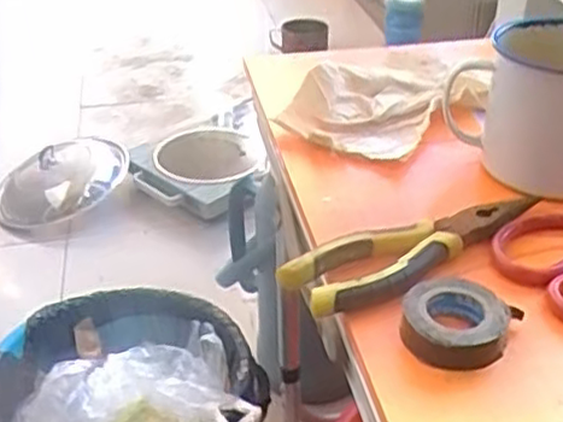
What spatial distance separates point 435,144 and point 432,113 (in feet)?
0.090

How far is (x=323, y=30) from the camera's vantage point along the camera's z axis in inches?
68.05

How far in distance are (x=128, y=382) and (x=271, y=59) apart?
35.9 centimetres

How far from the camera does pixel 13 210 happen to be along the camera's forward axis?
1513 millimetres

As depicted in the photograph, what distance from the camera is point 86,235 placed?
1438mm

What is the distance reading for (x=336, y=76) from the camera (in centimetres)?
60.1

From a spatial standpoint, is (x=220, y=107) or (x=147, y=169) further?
(x=220, y=107)

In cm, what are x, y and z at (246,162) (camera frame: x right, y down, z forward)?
(-6.7, -9.4, 145.1)

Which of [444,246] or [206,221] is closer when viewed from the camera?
[444,246]

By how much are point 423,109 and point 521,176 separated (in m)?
0.108

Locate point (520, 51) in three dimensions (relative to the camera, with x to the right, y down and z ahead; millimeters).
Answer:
(151, -101, 478)

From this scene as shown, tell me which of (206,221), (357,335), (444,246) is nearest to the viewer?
(357,335)

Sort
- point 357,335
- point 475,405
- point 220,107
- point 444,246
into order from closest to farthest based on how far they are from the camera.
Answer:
point 475,405 → point 357,335 → point 444,246 → point 220,107

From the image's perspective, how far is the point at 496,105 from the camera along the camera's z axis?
515 mm

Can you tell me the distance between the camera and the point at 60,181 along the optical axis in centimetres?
152.7

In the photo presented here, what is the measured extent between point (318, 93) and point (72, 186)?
3.232 ft

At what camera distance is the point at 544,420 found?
1.170 feet

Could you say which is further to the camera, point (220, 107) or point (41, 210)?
point (220, 107)

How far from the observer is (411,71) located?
64.2 centimetres

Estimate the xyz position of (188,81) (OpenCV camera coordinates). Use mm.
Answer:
(-240, -335, 1957)

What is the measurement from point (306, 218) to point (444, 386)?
6.60 inches

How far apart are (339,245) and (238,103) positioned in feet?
4.009

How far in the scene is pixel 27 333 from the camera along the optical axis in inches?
33.90
